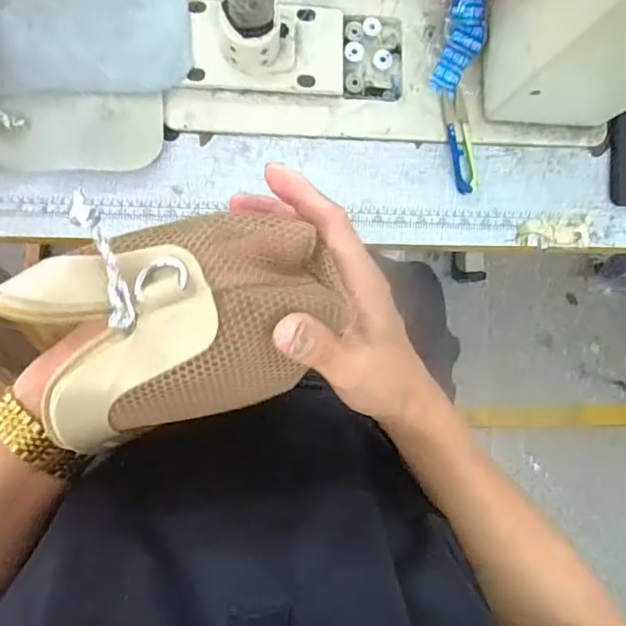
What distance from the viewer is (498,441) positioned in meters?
1.384

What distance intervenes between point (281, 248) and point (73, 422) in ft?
0.434

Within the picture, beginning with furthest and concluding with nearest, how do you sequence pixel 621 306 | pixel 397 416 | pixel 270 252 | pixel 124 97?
pixel 621 306 → pixel 124 97 → pixel 397 416 → pixel 270 252

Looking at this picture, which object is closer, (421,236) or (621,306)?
(421,236)

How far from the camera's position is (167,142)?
0.537 meters

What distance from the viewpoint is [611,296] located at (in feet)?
4.465

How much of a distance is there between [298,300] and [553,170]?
478 mm

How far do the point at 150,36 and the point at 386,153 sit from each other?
0.274 metres

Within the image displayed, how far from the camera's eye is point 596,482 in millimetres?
1417

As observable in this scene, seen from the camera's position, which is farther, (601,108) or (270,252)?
(601,108)

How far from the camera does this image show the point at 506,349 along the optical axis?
1.382 meters

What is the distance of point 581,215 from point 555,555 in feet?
1.367

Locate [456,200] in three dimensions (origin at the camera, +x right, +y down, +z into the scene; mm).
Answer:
(163, -127, 579)

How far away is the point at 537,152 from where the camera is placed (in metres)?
0.590

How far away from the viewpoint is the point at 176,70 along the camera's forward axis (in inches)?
20.80

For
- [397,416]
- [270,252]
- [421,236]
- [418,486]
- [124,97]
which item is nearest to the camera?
[270,252]

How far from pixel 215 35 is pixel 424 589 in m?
0.529

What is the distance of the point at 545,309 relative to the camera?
138.9 cm

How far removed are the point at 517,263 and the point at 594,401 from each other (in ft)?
1.502

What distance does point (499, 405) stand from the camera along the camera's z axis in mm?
1380

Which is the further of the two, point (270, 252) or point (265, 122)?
point (265, 122)

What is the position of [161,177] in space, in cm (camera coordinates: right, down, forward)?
(-16.1, -14.3, 54.1)

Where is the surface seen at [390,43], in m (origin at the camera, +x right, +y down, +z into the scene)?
(0.086, -0.300, 0.568)
